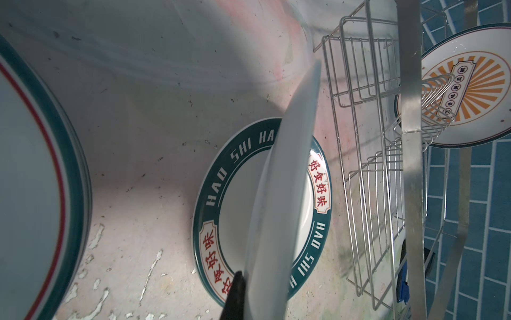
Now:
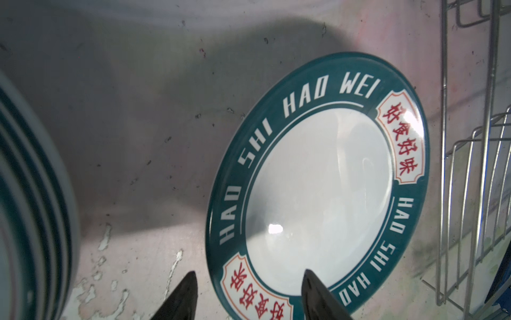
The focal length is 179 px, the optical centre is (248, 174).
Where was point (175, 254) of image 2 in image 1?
[156, 253]
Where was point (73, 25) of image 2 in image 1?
[104, 77]
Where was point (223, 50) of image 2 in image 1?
[205, 103]
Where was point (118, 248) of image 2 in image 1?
[106, 247]
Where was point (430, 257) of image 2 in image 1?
[351, 260]
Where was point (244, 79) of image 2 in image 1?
[218, 122]
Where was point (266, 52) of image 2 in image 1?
[232, 107]
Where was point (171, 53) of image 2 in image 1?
[169, 101]
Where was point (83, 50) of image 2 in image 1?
[107, 93]
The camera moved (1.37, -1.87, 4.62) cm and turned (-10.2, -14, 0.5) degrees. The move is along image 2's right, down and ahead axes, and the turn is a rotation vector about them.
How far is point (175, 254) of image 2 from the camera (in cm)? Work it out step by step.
In image 1: (156, 253)
Lens distortion: small, but non-square pixels can throw off triangulation
Estimated depth ≈ 12.4 cm
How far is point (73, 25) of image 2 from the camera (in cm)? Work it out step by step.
In image 1: (104, 77)
Lens distortion: small, but non-square pixels can throw off triangulation
Estimated depth ≈ 8.5 cm
